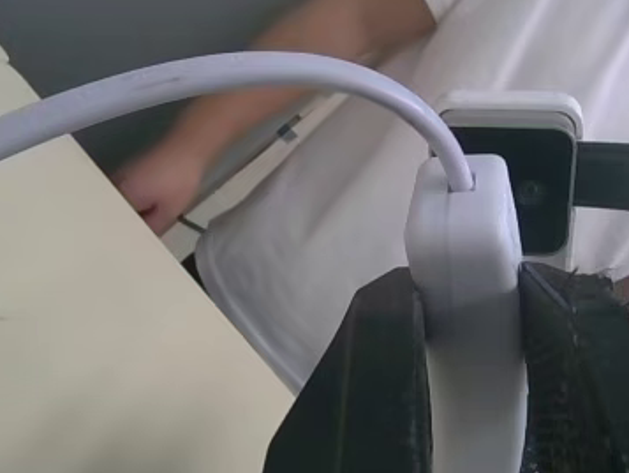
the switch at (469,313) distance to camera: 9.0 centimeters
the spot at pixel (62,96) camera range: 7.3 centimeters
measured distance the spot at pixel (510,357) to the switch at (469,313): 1.0 centimeters
